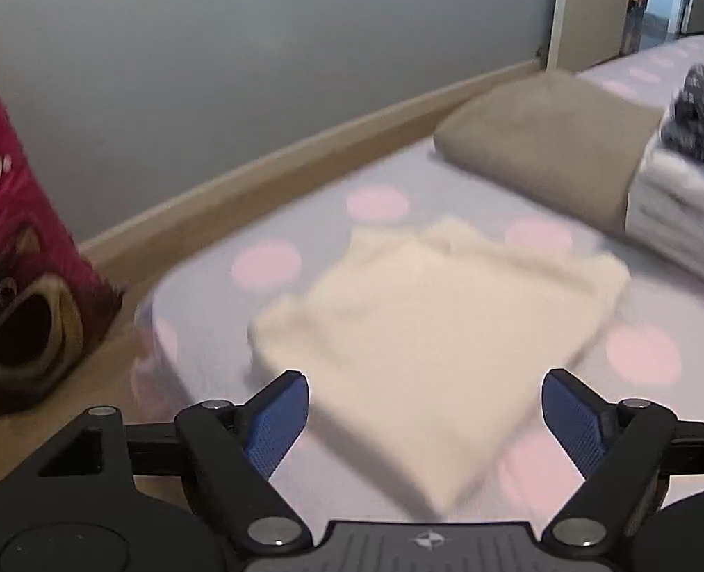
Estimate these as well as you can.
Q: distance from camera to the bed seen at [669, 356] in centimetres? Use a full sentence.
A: The bed seen at [669, 356] sits 40.1cm from the camera.
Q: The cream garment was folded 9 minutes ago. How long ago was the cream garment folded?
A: 9 minutes ago
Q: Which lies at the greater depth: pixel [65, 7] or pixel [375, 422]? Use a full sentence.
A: Of pixel [65, 7] and pixel [375, 422], the more remote from the camera is pixel [65, 7].
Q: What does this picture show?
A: A two-fingered gripper is in front of a folded cream garment lying on a bed with a pale, pink-dotted cover, with more folded fabric behind it.
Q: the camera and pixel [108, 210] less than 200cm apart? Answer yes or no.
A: Yes.
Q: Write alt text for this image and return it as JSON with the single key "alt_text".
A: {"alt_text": "A black gripper facing a folded cream garment on a bed with a pink-dotted cover, with other folded fabric nearby."}
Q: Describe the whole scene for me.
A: A folded cream garment lies on a bed with a pale cover patterned with large pink dots, and a black gripper with blue pads on its fingers is in the foreground. Behind the garment are a folded brown fabric item and a stack of folded white and dark fabric. A plain grey wall runs along the back, and something dark pink and brown is at the left edge.
